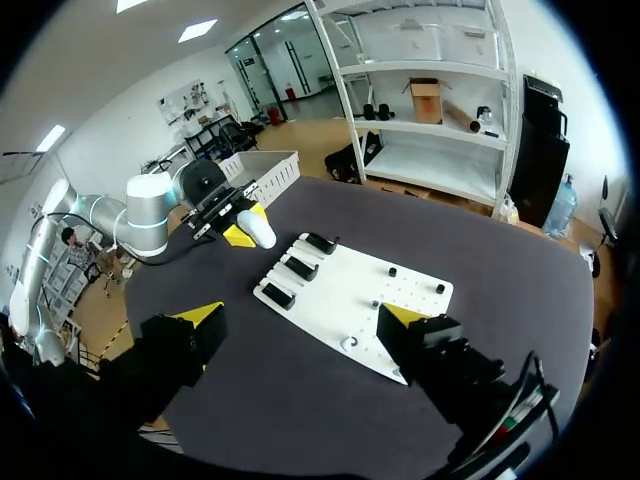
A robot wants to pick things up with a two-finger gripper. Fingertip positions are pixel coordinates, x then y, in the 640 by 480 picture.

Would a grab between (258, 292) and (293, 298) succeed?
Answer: No

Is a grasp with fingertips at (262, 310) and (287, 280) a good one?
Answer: Yes

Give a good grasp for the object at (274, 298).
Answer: [[274, 310], [290, 290]]

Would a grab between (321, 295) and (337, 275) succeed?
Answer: No

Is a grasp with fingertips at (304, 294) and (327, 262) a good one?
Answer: Yes

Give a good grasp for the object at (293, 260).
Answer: [[297, 282], [311, 263]]

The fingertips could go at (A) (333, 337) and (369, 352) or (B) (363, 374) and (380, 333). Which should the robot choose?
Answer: A

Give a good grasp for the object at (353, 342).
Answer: [[340, 339], [362, 350]]

